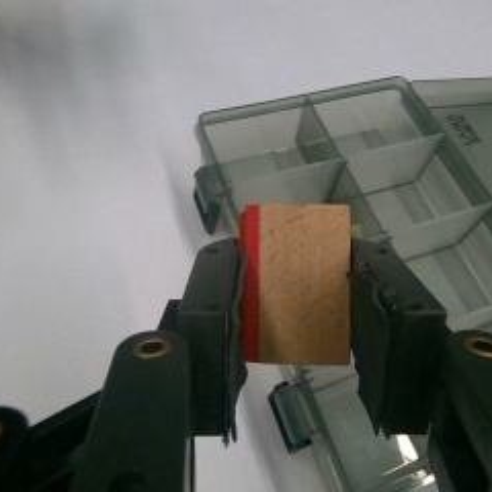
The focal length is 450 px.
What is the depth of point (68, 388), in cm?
20.3
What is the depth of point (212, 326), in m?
0.07
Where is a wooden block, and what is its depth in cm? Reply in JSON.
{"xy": [298, 281], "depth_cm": 8.2}
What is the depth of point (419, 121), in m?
0.26
